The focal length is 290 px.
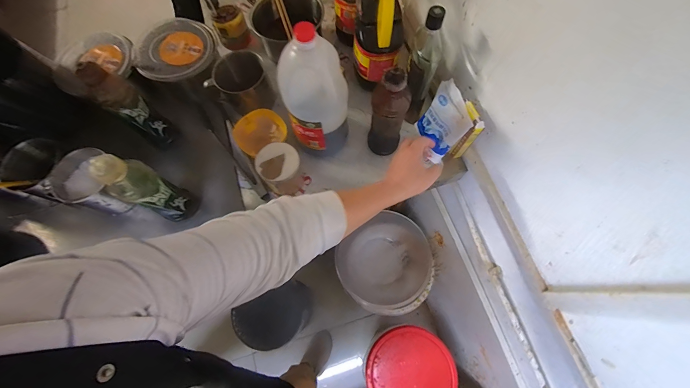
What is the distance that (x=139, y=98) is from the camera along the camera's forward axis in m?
0.564

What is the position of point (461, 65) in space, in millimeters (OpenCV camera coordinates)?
(233, -258, 588)

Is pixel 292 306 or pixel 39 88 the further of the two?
pixel 292 306

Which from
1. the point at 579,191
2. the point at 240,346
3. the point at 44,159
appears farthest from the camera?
the point at 240,346

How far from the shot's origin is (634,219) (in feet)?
1.128

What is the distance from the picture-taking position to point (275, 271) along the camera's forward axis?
13.48 inches

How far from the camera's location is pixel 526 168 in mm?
503

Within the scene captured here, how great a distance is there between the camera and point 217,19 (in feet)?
2.244

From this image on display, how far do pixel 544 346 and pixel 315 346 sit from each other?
2.787 feet

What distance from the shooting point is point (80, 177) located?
590mm

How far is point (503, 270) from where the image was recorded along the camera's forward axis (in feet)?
2.158

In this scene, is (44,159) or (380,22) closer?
(380,22)

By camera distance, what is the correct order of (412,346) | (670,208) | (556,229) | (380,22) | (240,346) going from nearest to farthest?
(670,208) < (556,229) < (380,22) < (412,346) < (240,346)

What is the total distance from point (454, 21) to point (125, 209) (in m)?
0.774

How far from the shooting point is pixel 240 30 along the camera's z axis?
2.412 feet

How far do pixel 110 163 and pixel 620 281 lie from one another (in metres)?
0.718

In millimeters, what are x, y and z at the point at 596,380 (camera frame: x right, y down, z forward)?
(400, 295, 466)

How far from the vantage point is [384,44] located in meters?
0.579

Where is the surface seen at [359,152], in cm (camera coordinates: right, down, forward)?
(3.3, -9.4, 66.1)

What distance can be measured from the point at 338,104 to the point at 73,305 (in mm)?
435

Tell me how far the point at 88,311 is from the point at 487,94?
0.594 meters

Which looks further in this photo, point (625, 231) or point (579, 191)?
point (579, 191)

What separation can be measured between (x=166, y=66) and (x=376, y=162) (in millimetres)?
501
